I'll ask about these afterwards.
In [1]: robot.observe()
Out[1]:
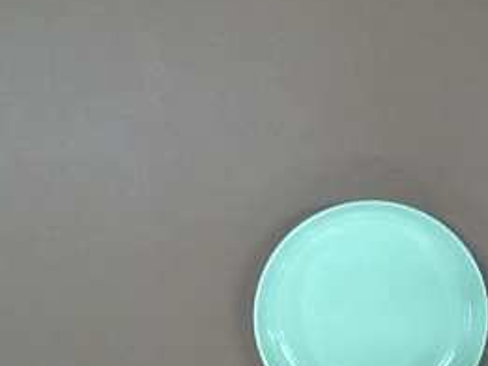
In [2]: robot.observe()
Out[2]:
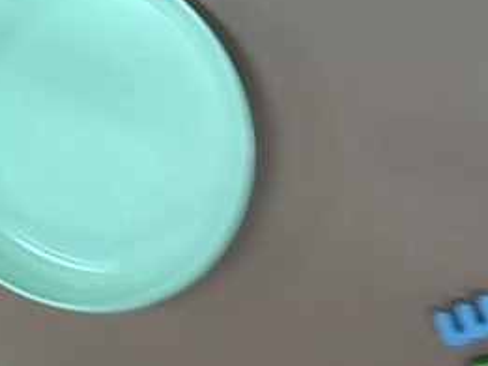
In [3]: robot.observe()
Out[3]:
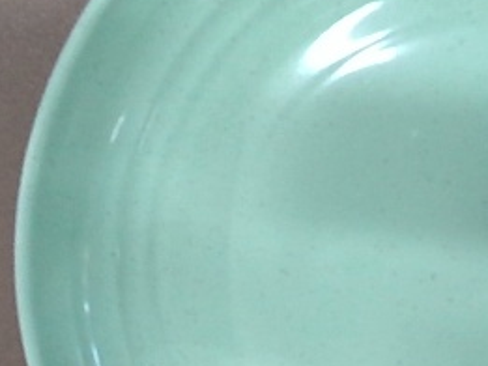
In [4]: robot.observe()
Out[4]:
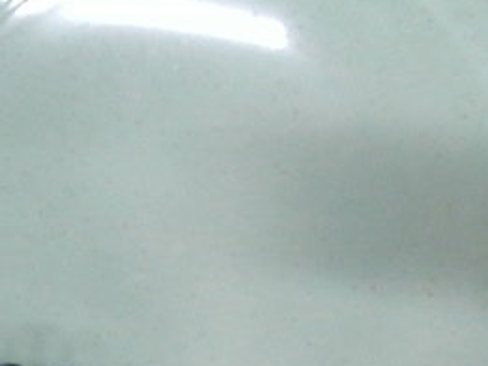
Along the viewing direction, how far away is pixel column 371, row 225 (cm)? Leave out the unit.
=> 14.4
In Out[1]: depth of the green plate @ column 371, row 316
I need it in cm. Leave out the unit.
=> 62.3
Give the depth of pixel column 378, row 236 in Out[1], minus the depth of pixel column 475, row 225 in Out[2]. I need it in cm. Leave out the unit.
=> 22.0
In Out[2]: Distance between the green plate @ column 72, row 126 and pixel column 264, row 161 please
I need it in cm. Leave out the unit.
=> 11.2
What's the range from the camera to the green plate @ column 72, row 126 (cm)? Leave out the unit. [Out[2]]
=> 43.1
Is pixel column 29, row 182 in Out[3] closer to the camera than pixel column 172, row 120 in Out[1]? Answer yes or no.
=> Yes.
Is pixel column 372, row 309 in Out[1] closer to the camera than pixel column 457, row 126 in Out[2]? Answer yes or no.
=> No.
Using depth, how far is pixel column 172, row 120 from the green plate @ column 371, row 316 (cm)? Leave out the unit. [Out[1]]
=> 24.4
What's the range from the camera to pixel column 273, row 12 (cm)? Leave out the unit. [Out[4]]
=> 14.3
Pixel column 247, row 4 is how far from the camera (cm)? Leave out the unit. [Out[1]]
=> 64.5
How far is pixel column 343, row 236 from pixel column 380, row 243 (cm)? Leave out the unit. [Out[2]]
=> 2.2
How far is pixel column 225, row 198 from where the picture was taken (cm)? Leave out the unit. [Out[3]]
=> 16.6
